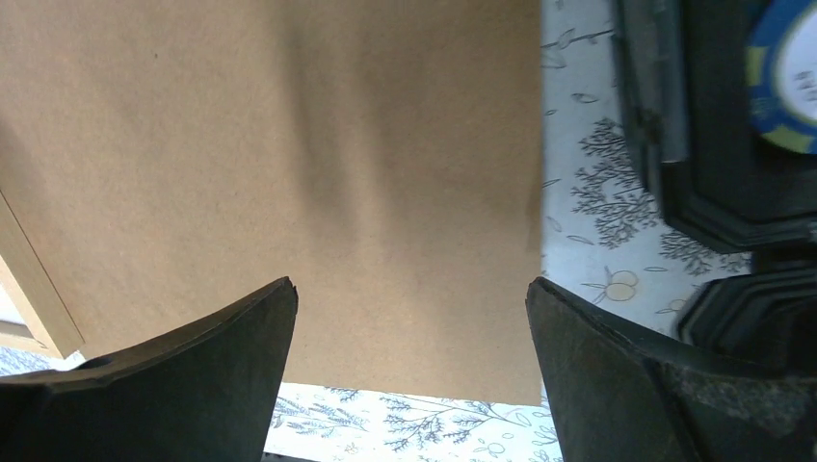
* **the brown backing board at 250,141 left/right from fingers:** 2.6 inches left.
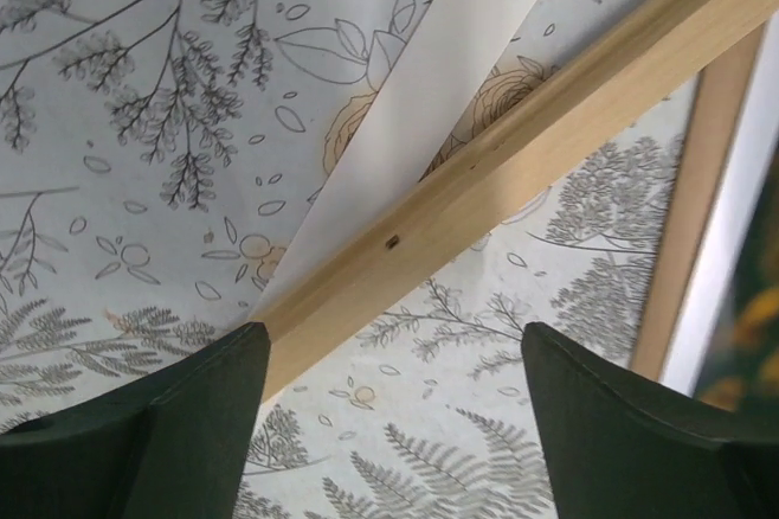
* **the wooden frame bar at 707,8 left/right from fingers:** 3.4 inches right.
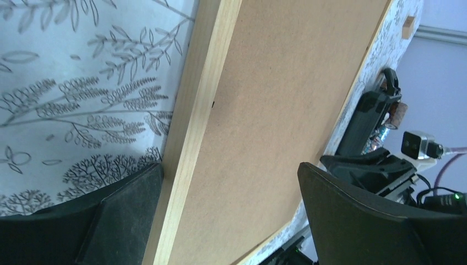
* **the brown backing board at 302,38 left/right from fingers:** 2.4 inches right.
